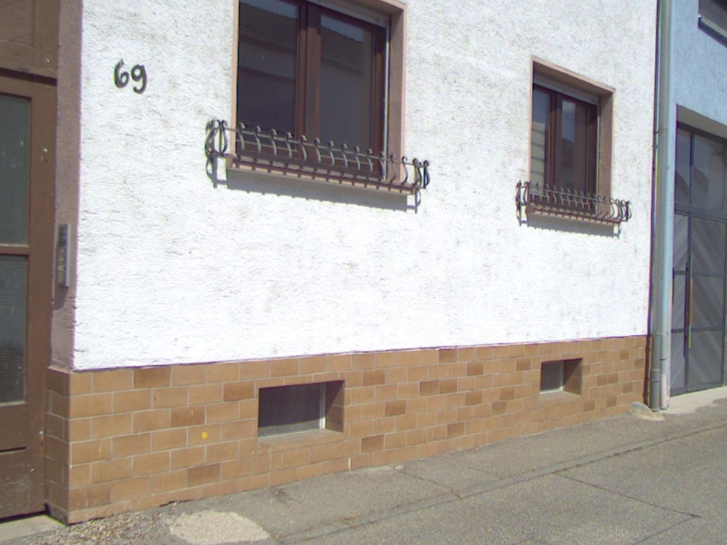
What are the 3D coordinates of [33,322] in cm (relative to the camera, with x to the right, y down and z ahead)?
(-186, 27, 407)

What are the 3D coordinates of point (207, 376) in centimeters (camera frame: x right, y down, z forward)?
(-97, 62, 451)

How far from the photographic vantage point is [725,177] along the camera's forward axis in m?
11.4

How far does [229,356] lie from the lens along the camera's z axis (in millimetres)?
4668

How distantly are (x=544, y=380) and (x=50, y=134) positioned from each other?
5.24 metres

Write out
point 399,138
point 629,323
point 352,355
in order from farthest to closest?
1. point 629,323
2. point 399,138
3. point 352,355

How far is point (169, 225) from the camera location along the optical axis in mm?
4348

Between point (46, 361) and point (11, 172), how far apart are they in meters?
1.04

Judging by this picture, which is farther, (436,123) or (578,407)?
(578,407)

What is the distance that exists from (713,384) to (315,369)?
787 cm

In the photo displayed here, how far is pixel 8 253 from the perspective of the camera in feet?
13.1

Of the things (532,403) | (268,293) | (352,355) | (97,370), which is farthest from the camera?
(532,403)

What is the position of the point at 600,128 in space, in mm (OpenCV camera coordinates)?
(2539, -1493, 8098)

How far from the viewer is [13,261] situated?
4.01 m

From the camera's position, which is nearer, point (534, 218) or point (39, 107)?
point (39, 107)

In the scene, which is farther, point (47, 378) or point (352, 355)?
point (352, 355)

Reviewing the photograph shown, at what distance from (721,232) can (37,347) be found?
985 cm

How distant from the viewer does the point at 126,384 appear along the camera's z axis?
4.14 metres

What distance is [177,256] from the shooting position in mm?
4375

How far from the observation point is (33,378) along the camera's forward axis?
403 centimetres

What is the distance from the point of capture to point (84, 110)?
3.95 meters

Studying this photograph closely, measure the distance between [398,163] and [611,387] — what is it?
3849 mm

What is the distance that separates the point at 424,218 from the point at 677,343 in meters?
5.63
